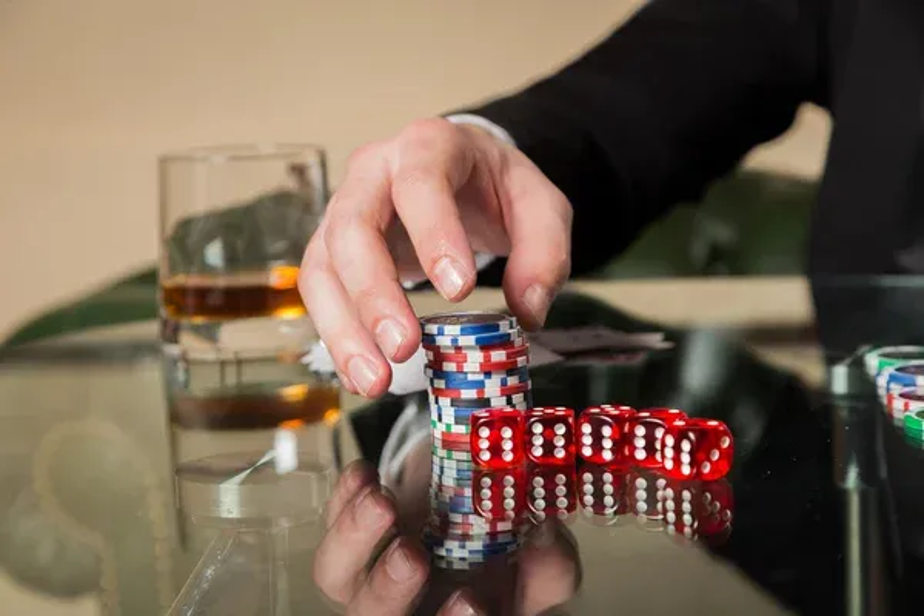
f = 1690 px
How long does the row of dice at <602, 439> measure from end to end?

9.4 centimetres

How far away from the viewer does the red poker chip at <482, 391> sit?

65.7 centimetres

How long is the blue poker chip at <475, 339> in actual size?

4.0 centimetres

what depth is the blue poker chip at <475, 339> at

65.5 centimetres

